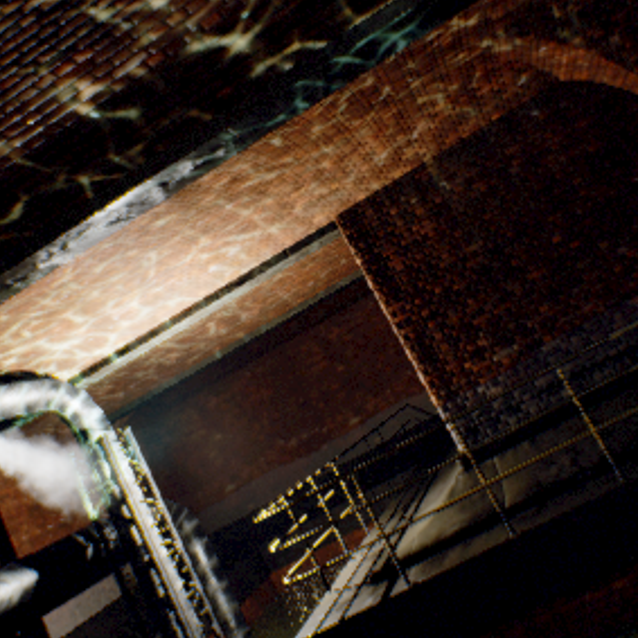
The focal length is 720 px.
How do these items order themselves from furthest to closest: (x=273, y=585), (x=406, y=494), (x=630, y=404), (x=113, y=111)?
(x=273, y=585), (x=406, y=494), (x=630, y=404), (x=113, y=111)

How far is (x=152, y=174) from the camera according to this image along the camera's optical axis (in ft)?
19.1

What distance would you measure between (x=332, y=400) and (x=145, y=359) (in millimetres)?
7163

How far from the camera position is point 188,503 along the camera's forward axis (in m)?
21.6

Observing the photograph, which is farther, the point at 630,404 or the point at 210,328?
the point at 210,328

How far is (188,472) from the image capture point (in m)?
22.1

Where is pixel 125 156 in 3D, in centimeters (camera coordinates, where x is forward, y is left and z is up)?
(569, 155, 132)

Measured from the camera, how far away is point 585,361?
957 centimetres

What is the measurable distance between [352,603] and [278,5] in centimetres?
653

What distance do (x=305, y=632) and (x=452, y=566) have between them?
1882mm

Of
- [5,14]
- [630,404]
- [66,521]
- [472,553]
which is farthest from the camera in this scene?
[66,521]

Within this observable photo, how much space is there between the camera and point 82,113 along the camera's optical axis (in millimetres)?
5079

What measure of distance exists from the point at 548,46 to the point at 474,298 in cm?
344

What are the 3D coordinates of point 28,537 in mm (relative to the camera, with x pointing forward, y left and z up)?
(15484, 5976, -4403)

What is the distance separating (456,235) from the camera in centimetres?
1001

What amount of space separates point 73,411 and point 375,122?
257 inches

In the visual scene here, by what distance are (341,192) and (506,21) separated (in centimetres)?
328

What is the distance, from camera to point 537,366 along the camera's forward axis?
9736 millimetres

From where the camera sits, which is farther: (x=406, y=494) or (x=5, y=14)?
(x=406, y=494)

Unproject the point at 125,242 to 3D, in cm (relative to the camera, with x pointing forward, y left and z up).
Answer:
(821, 220, 91)

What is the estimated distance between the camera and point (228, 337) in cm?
1601

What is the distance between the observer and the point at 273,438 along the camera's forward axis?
21.3 m
